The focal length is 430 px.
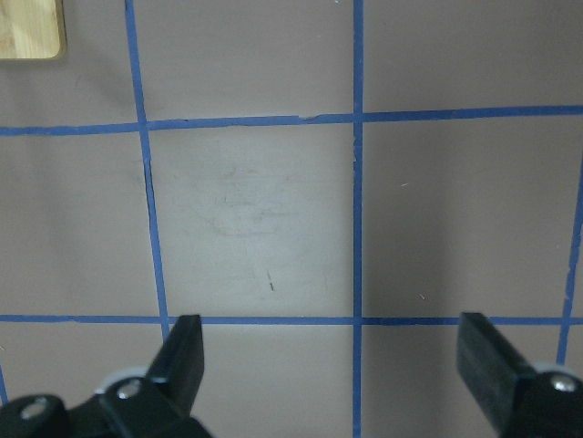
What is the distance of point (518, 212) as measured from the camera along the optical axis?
46.5 cm

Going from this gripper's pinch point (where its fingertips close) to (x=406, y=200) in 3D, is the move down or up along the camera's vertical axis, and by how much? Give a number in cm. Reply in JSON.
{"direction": "up", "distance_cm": 5.8}

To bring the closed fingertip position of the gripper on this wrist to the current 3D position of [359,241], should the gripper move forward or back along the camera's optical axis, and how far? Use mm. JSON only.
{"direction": "forward", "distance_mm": 328}

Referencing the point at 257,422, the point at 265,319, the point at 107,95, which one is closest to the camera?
the point at 107,95

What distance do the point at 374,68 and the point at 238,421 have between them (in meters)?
0.46

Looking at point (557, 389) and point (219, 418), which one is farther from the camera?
point (219, 418)

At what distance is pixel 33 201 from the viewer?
19.87 inches

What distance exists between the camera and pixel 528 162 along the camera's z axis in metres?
0.45

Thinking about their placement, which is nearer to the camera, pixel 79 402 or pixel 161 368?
pixel 161 368

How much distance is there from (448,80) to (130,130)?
347 mm

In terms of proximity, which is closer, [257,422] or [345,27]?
[345,27]

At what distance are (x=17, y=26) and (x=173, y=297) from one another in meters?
0.34

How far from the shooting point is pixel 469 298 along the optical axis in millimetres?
493

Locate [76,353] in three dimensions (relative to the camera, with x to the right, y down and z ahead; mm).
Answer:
(-288, 176, 551)

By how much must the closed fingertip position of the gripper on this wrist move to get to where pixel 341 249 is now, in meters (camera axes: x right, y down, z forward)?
(0.037, -0.002, 0.331)

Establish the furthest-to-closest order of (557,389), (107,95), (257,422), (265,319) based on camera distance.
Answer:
(257,422), (265,319), (107,95), (557,389)

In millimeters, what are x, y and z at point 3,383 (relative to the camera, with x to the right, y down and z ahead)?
(-399, 224, 570)

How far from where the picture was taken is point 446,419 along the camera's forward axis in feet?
1.75

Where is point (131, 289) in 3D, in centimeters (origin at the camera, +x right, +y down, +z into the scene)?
(-20.6, 8.8, 52.3)

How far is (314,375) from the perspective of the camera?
532 mm

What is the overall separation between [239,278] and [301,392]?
0.555ft

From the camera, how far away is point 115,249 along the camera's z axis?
1.679 feet

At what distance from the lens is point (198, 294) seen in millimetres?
518

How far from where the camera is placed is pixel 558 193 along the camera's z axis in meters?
0.46

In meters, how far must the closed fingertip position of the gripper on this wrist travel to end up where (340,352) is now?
0.39

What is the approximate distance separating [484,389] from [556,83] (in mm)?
417

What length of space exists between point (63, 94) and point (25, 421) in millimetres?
470
